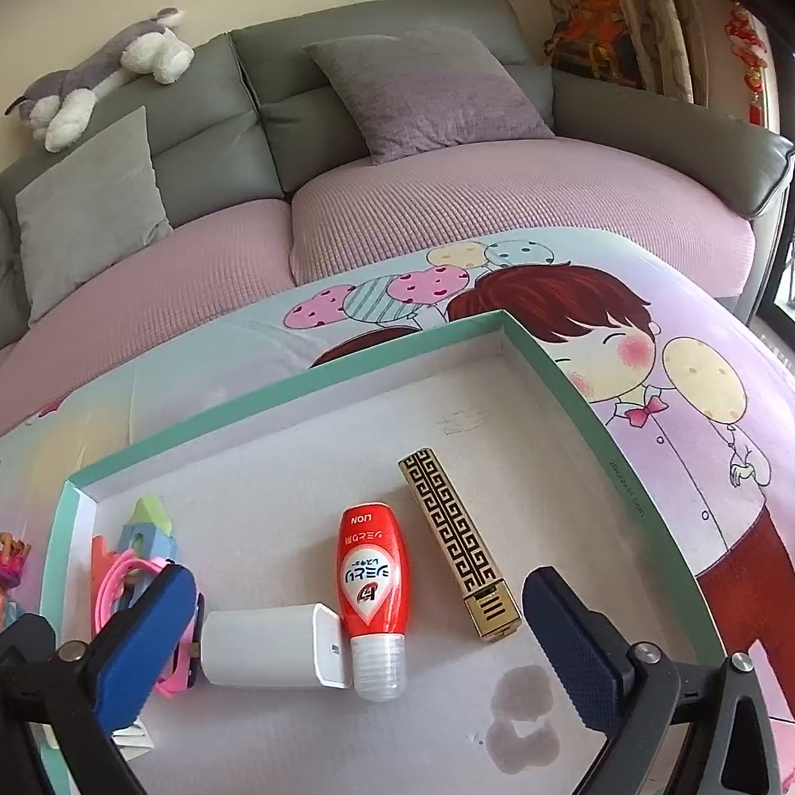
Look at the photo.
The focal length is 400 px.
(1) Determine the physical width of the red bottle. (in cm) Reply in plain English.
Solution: A gripper closing on the red bottle needs an opening of about 2.5 centimetres.
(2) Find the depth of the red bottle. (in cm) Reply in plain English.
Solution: The depth of the red bottle is 14.0 centimetres.
